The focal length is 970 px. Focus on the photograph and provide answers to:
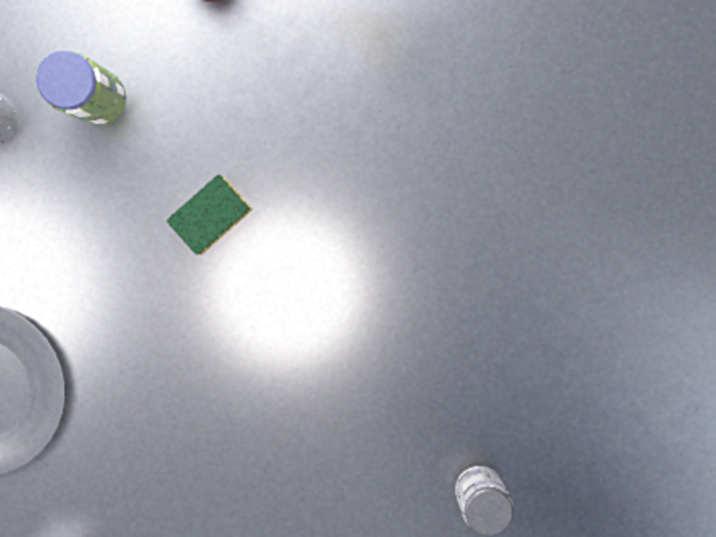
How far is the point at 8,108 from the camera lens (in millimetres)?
1301

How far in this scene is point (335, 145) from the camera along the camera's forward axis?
1327 millimetres

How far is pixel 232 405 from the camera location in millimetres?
1340

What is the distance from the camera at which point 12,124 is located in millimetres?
1310

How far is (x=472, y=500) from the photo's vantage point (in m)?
1.22

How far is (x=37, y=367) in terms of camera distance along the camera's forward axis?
52.36 inches

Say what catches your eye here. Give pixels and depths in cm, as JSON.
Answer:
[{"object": "jar", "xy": [81, 87], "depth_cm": 117.8}, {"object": "sponge", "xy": [209, 214], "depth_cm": 129.3}]

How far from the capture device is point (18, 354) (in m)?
1.33

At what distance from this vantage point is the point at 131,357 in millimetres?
1339
